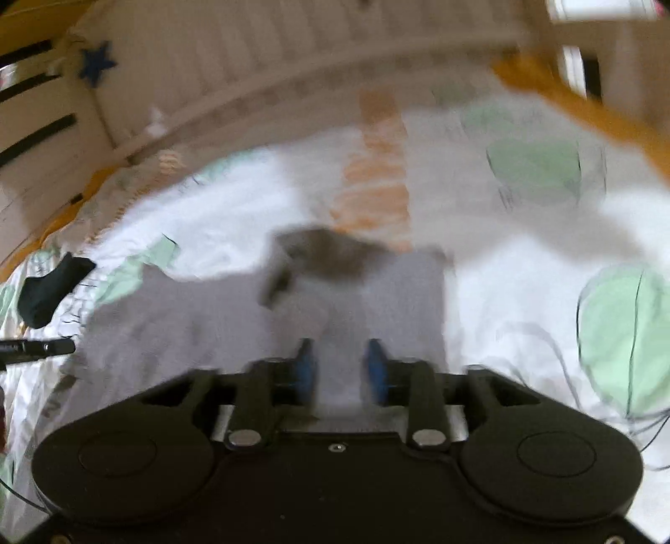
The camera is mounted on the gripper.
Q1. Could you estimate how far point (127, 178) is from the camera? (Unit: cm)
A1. 100.3 cm

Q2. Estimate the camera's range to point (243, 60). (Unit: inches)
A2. 34.3 in

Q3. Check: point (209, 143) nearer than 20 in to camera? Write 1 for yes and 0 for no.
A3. 0

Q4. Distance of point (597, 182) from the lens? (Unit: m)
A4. 0.231 m

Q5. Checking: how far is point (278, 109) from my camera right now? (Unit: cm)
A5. 93.2 cm

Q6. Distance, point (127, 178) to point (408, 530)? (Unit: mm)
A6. 1369 mm

